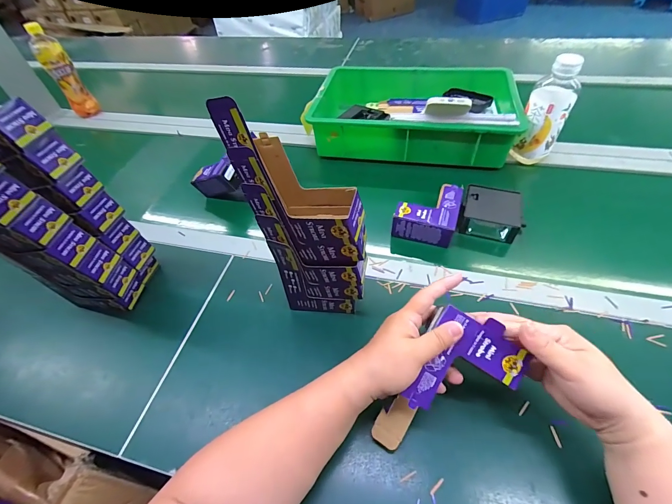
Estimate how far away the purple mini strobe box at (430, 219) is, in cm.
55.1
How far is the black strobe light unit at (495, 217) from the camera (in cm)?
55.0
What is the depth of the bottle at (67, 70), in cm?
88.2
